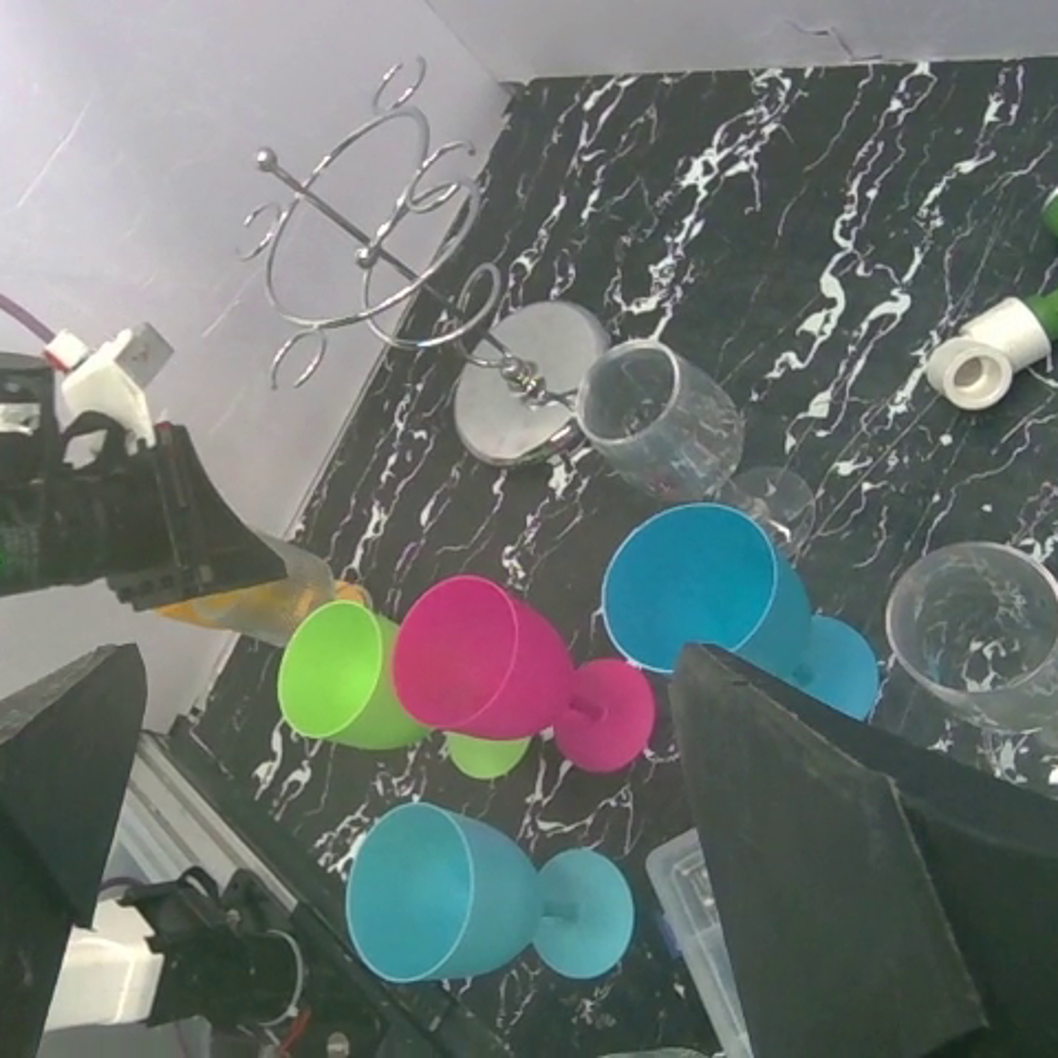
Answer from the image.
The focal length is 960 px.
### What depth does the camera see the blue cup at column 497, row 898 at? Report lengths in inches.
18.2 in

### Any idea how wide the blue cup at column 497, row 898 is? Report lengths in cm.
6.8 cm

